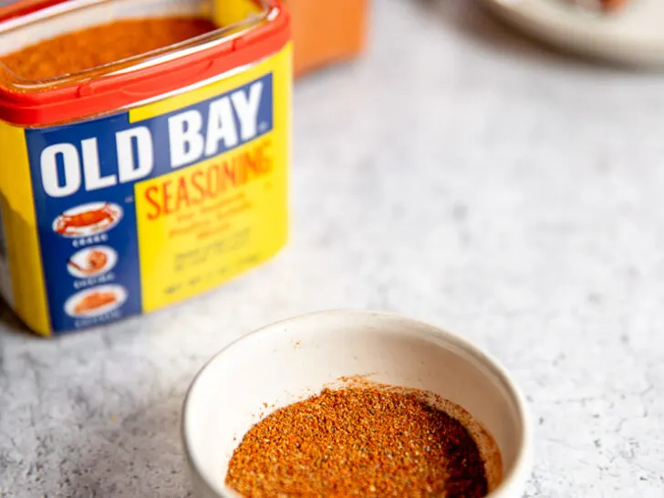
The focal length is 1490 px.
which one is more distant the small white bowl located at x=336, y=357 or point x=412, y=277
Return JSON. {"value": "point x=412, y=277"}
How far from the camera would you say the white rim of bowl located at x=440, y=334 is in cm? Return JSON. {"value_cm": 41.0}
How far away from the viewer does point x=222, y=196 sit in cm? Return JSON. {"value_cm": 45.9}
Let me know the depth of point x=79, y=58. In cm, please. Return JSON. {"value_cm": 45.1}
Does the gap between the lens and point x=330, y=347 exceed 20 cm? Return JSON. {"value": true}
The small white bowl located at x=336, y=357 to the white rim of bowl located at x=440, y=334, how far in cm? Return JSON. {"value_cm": 3.1}
